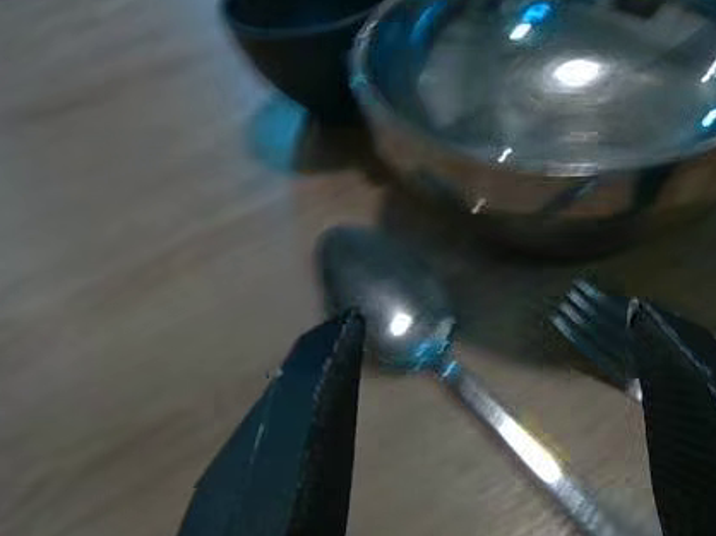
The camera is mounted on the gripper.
Prompt: what depth is the spot at (139, 468) at
Tell me briefly.
Response: Looks like 8.9 in.

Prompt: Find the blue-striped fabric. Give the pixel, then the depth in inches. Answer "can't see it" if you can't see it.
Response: can't see it

